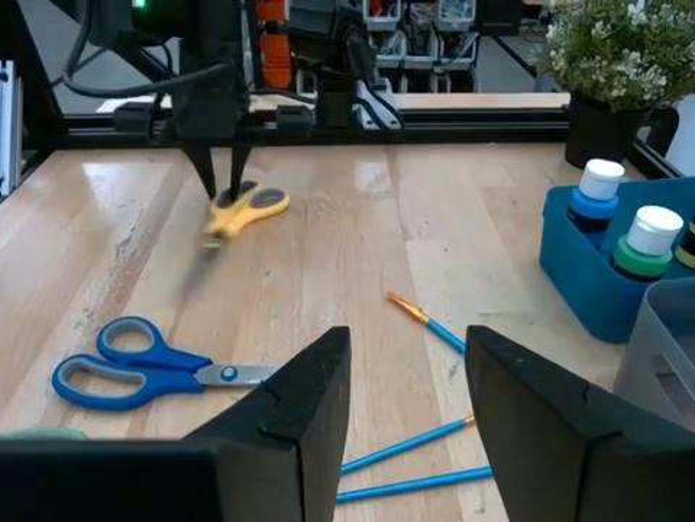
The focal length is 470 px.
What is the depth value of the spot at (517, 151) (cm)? Roughly 59.4 centimetres from the viewpoint.
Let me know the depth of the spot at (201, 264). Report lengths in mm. It's about 420 millimetres away.
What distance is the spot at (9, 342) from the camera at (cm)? That's 35.1 centimetres.
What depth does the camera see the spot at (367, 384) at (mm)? Close to 318 millimetres.
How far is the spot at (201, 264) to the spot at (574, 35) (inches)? The distance is about 16.8 inches.
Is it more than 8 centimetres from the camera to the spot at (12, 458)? nope
